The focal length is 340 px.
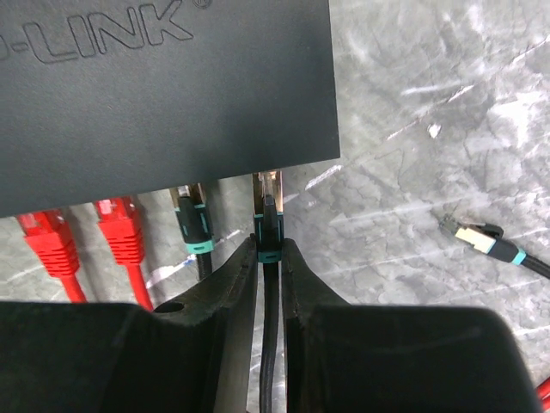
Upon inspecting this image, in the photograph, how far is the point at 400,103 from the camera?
137mm

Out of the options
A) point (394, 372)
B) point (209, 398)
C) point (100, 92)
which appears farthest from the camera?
point (100, 92)

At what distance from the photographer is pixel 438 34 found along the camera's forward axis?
0.417 ft

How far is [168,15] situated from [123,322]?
0.296 ft

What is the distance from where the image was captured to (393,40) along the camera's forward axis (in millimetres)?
126

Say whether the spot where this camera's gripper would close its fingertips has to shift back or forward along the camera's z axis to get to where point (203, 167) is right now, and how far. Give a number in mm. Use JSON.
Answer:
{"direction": "back", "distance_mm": 35}

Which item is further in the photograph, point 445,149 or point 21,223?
point 445,149

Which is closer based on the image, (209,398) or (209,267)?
(209,398)

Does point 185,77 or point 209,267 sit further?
point 209,267

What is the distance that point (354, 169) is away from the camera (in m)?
0.148

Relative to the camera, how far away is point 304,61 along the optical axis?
4.06 inches

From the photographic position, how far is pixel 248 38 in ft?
0.324

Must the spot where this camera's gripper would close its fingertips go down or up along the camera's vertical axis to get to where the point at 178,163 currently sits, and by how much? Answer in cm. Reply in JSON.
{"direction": "up", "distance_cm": 3.2}

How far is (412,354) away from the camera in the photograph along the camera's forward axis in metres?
0.031

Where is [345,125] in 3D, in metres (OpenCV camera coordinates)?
(0.026, -0.033, 0.139)

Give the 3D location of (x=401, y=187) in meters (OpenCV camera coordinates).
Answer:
(0.055, -0.008, 0.154)

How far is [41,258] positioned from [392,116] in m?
0.153

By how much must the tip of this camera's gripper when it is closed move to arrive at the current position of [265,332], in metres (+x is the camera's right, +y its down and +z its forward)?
(-0.002, 0.041, 0.009)

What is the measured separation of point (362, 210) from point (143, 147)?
97mm

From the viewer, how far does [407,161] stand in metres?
0.149

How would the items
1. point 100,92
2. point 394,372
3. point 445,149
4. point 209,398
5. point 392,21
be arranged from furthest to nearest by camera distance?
point 445,149, point 392,21, point 100,92, point 209,398, point 394,372

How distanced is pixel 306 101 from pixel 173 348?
0.277 ft

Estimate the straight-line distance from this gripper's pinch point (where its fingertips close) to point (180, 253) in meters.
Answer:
0.043

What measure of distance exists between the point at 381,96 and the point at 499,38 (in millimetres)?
50

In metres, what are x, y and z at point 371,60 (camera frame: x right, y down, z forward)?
(0.035, -0.055, 0.129)

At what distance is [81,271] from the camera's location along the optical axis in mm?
156

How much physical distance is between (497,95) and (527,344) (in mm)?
167
